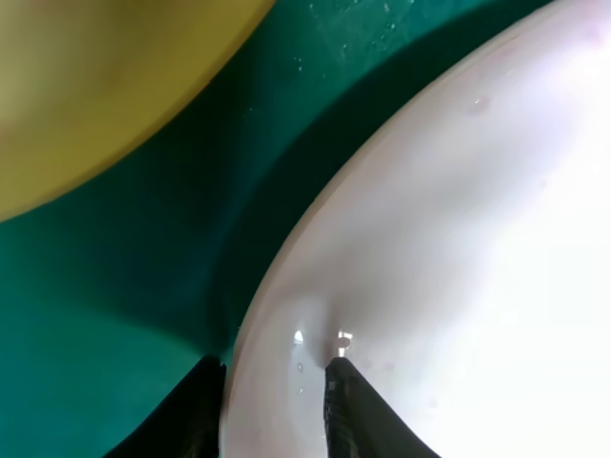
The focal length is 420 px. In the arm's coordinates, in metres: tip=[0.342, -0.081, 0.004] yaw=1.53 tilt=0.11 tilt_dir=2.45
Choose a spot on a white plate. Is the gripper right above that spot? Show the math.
White plate: at (481, 252)
Where the gripper would land: (272, 376)
Error right in the image ≈ 0.048 m
Error up in the image ≈ 0.028 m
Image right, in the arm's axes = (cos(yaw), sin(yaw)) = (cos(1.53), sin(1.53)) = (0.041, 0.999)
Image up, in the arm's axes = (-sin(yaw), cos(yaw)) = (-0.999, 0.041)
Move = error right · image right + error up · image up = 0.048 · (0.041, 0.999) + 0.028 · (-0.999, 0.041) = (-0.026, 0.049) m
Goal = tip + move = (0.342, -0.081) + (-0.026, 0.049) = (0.316, -0.032) m
Distance to move = √((-0.026)² + 0.049²) = 0.055 m
Lined up (within 0.02 m)? 0.055 ≥ 0.02, so no
